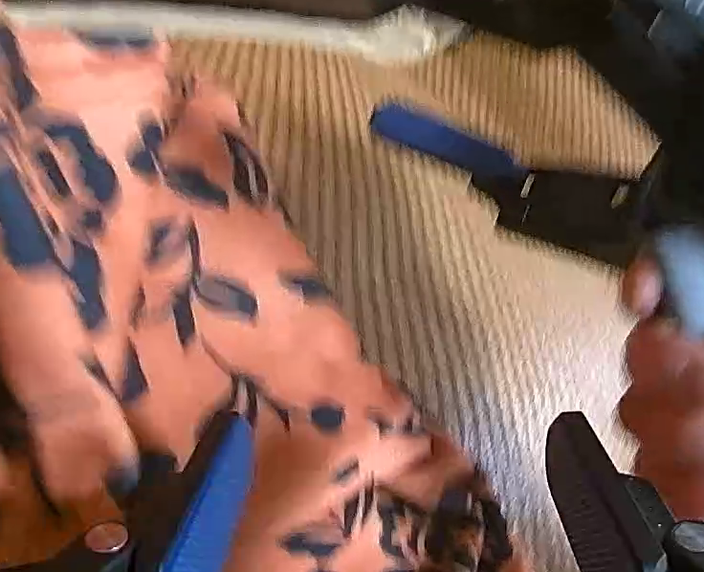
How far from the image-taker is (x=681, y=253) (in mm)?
130

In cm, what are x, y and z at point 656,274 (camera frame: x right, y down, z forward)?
(7.5, -0.3, 13.2)

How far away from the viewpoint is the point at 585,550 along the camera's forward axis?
0.283 feet

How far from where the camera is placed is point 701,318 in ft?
0.421

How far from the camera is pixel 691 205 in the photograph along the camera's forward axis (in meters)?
0.122

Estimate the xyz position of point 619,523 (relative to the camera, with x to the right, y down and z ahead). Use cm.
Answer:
(4.0, 3.7, 7.8)

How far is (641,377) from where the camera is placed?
0.139 m

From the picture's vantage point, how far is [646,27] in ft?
0.332

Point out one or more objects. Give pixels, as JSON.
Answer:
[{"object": "woven straw mat", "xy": [456, 265]}]

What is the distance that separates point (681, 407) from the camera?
0.427 feet

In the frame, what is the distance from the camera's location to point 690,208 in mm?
122
